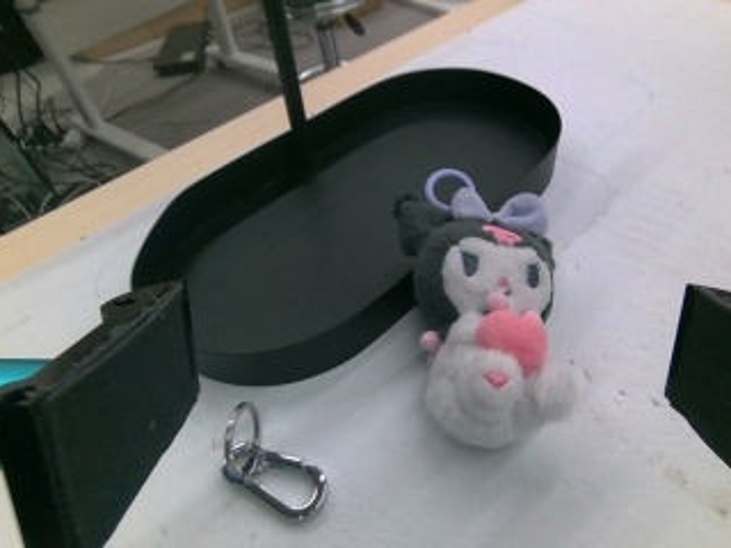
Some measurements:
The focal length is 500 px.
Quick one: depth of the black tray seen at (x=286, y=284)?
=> About 29 centimeters.
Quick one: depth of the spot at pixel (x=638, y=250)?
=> About 28 centimeters.
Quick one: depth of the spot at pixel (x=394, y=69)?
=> About 46 centimeters.
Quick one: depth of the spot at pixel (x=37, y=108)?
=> About 182 centimeters.
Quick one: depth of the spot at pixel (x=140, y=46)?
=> About 224 centimeters.
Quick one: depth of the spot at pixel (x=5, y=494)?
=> About 23 centimeters.
